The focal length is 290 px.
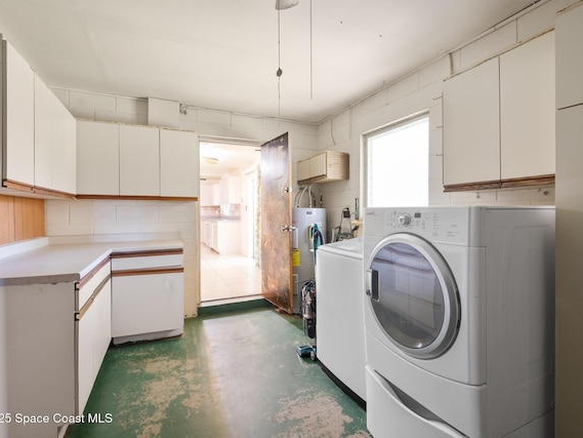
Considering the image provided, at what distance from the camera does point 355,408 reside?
1.74 m

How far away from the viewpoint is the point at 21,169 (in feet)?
5.69

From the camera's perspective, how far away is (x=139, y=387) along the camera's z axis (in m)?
2.01

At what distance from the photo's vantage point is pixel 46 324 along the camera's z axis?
151 centimetres

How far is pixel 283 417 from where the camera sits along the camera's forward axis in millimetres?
1673

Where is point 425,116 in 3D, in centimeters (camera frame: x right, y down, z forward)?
(120, -92, 251)

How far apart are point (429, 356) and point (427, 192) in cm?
169

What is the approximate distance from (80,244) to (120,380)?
1.42 meters

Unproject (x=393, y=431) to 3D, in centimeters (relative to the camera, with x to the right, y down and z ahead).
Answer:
(48, 99, 131)

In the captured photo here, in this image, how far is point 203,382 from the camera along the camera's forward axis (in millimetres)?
2051

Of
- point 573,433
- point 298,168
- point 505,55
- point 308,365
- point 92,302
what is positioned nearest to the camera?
point 573,433

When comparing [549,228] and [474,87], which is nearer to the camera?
[549,228]

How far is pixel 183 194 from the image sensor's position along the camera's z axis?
311cm

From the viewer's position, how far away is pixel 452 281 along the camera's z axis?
1.06m

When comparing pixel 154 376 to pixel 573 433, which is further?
pixel 154 376

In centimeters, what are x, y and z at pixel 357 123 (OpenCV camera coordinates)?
(77, -112, 332)

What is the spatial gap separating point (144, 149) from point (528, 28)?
324 cm

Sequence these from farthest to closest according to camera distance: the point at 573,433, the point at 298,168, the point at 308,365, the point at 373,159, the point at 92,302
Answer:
the point at 298,168
the point at 373,159
the point at 308,365
the point at 92,302
the point at 573,433

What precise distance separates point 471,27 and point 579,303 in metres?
1.87

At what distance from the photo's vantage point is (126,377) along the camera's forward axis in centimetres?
212

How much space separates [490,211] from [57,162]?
288cm

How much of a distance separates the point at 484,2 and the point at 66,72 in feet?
10.9

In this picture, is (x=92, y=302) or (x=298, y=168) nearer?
(x=92, y=302)
